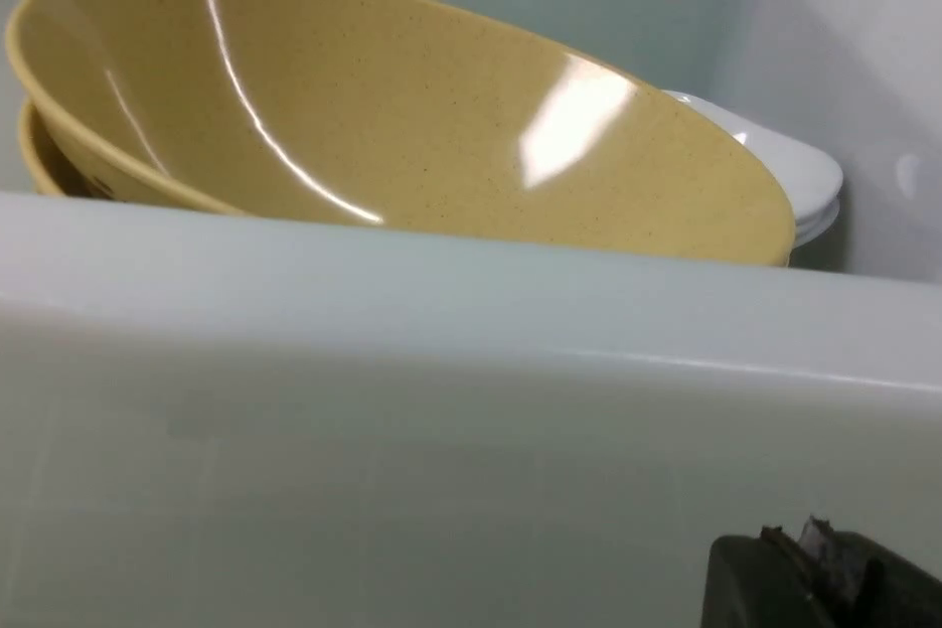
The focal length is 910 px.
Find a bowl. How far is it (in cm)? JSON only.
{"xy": [397, 114], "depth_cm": 35.3}
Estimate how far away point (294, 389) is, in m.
0.125
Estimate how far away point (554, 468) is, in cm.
14.4
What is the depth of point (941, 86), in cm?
37.2
